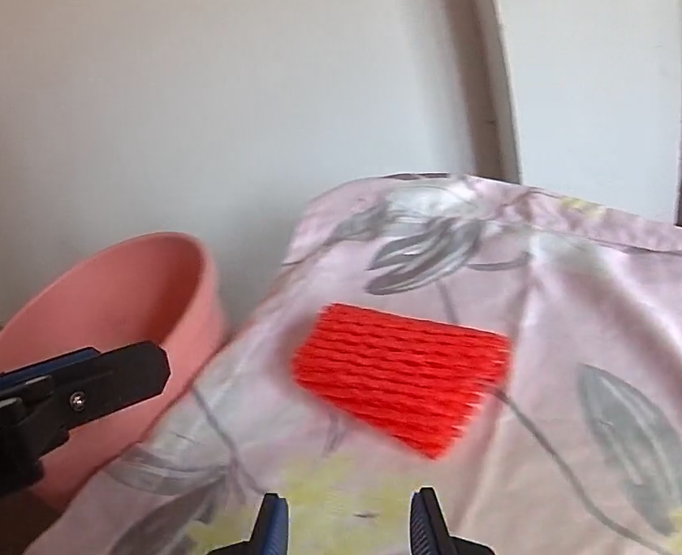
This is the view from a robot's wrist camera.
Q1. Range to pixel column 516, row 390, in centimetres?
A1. 21.8

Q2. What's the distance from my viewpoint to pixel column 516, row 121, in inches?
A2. 24.1

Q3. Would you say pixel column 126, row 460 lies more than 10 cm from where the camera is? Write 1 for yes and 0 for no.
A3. 1

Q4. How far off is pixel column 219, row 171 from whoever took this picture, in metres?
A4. 0.761

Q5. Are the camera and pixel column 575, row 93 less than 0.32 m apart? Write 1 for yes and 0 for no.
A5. 0

